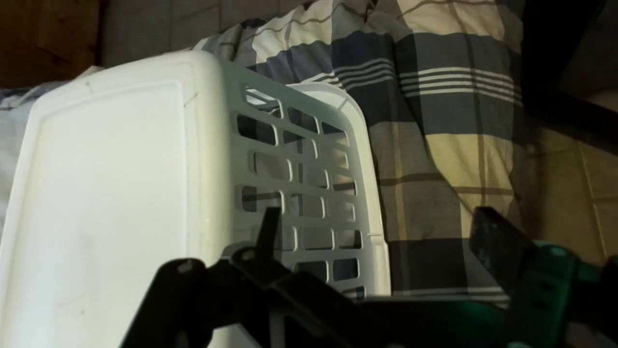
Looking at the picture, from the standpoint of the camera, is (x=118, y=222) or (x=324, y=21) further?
(x=324, y=21)

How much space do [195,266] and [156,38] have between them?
229.8 cm

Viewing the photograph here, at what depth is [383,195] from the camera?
0.470m

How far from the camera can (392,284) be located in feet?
1.470

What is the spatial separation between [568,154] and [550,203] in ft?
0.505

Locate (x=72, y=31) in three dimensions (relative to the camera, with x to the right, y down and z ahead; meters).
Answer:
(-1.387, -0.842, 2.067)

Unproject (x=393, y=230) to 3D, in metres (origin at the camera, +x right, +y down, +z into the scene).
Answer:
(0.108, 0.070, 0.459)

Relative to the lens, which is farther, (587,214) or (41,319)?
(587,214)

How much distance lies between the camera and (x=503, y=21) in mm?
567

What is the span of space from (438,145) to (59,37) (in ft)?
7.559

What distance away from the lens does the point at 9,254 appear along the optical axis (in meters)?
0.377

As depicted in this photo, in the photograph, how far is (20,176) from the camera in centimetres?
39.2

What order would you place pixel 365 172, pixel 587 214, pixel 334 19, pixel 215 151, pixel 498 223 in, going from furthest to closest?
pixel 587 214 → pixel 334 19 → pixel 365 172 → pixel 215 151 → pixel 498 223

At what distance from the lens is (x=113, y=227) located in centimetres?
31.4

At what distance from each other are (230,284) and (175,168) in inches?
8.12

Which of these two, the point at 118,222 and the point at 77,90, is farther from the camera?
the point at 77,90

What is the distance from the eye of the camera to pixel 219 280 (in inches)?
4.42

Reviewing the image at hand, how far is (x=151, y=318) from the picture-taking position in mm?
89

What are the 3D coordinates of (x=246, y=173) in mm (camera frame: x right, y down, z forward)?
(-54, -2, 298)

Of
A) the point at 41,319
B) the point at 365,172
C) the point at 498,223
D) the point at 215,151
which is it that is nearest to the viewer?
the point at 498,223

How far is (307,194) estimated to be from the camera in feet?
1.191

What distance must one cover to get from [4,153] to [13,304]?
547 mm

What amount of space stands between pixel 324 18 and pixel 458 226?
0.406 m
